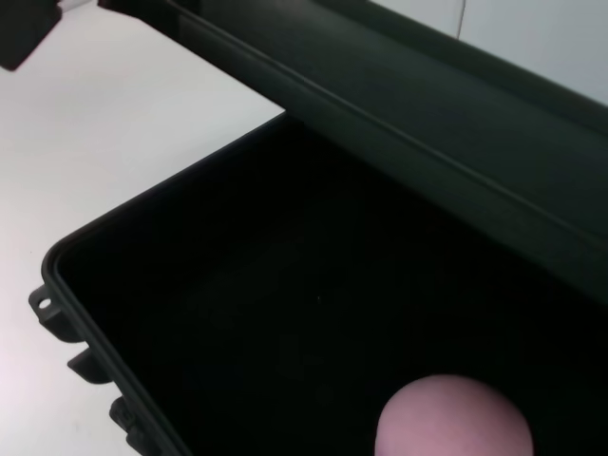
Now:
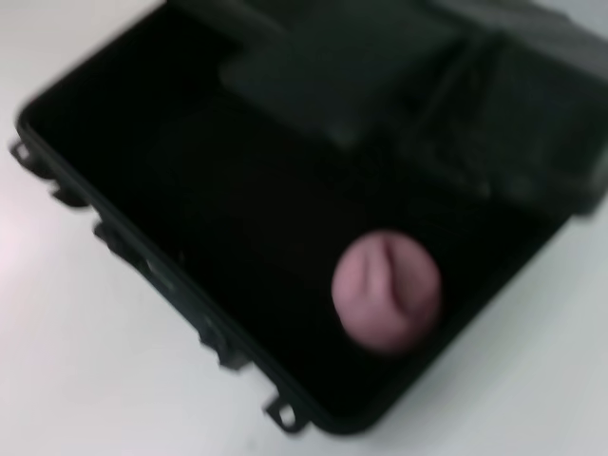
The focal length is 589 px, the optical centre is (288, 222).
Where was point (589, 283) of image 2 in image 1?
out of view
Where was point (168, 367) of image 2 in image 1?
out of view
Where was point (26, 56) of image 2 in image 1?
[61, 185]
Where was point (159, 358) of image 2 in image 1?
out of view
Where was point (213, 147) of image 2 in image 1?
[255, 311]
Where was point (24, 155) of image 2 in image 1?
[43, 303]
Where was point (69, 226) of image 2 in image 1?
[75, 387]
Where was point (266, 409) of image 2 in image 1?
out of view
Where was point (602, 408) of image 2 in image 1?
out of view
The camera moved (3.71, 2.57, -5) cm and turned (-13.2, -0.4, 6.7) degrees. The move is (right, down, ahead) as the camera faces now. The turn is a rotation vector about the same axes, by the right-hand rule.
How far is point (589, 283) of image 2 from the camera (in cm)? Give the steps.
In image 1: out of view, so can't triangulate
Estimated depth: about 34.9 cm
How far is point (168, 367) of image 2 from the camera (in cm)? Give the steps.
In image 1: out of view, so can't triangulate
Estimated depth: about 35.9 cm
